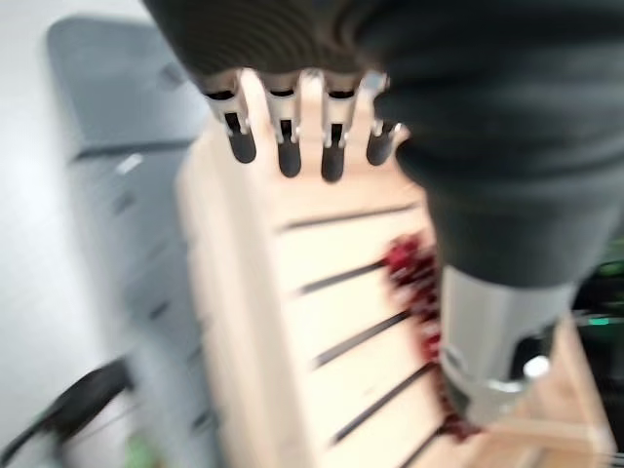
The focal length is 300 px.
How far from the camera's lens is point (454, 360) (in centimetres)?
8.6

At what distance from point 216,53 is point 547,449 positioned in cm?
51.2

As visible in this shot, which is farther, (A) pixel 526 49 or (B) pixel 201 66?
(B) pixel 201 66

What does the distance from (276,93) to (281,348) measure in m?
0.148

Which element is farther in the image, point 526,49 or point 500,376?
point 500,376

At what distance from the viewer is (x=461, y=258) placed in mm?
67

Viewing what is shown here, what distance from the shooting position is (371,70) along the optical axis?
69 mm

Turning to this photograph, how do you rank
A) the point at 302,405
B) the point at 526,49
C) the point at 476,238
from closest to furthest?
1. the point at 526,49
2. the point at 476,238
3. the point at 302,405

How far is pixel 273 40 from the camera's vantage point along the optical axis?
0.066 metres

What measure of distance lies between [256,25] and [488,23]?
4.5cm

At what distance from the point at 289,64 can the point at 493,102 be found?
49mm

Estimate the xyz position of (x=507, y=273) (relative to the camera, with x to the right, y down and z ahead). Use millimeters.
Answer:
(39, 5, 62)

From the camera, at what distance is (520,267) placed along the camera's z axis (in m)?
0.060

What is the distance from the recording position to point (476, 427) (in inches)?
15.72

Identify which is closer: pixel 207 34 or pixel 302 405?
pixel 207 34

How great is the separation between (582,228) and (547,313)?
0.022 metres

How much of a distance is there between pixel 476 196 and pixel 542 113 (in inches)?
0.61

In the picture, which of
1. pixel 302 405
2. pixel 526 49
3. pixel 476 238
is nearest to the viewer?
pixel 526 49

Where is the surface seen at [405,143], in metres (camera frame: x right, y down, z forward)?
(0.018, -0.022, 0.063)

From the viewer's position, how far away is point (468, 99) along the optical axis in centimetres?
4.7

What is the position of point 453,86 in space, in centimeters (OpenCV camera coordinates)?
(2.1, -2.6, 4.8)

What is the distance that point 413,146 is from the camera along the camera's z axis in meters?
0.060

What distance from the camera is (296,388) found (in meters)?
0.185
